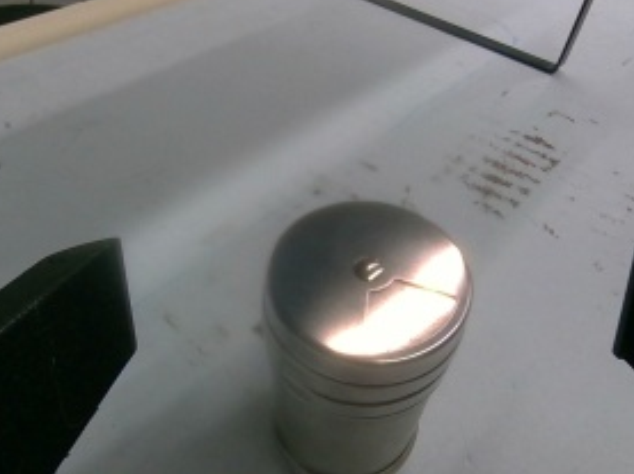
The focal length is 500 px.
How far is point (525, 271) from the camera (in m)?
0.203
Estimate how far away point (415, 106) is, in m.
0.281
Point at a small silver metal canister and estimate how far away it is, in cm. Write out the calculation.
Position in the image: (367, 287)
Edge pixels: (266, 318), (439, 376)
Apparent size = sqrt((439 - 266)**2 + (376 - 318)**2) = 182 px
True size ~ 3.5 cm
Depth = focal length * true size / apparent size = 500 * 3.5 / 182 = 9.6 cm
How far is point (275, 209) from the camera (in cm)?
21.9
